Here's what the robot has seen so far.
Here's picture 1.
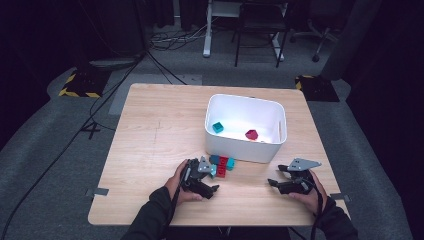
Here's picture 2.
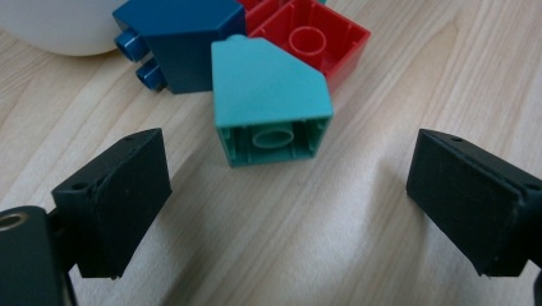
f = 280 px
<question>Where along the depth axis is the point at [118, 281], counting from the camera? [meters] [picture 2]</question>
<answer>About 0.087m.</answer>
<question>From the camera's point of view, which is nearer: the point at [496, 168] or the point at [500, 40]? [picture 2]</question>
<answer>The point at [496, 168].</answer>
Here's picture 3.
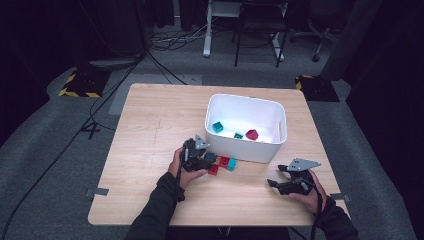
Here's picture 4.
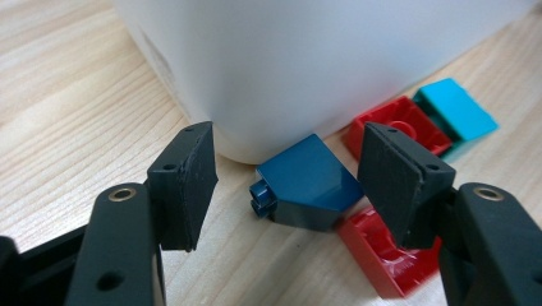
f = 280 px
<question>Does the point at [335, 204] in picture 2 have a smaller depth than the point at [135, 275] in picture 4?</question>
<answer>No.</answer>
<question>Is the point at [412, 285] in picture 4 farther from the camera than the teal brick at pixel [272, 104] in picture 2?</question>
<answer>Yes.</answer>
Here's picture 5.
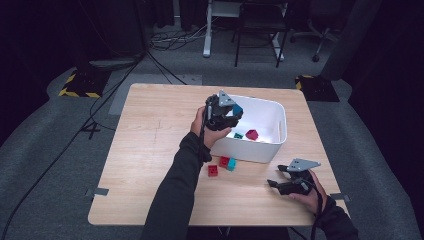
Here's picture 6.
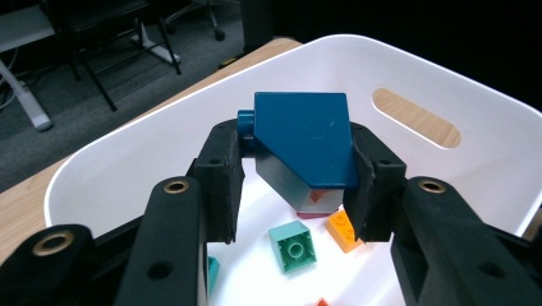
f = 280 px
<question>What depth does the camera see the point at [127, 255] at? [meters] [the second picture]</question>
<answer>About 0.066m.</answer>
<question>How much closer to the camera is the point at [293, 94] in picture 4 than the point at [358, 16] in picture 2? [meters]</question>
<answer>0.035m.</answer>
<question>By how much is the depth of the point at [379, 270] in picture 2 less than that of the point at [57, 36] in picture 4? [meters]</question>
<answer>0.095m.</answer>
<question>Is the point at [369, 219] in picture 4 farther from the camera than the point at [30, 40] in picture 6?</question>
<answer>No.</answer>
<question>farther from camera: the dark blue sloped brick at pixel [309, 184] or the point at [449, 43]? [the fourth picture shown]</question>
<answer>The point at [449, 43].</answer>
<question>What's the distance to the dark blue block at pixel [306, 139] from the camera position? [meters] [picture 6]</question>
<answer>About 0.102m.</answer>
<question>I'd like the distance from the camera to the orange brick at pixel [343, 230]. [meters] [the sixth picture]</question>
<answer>About 0.254m.</answer>
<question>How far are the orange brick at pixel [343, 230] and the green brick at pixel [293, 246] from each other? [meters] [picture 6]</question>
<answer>About 0.048m.</answer>
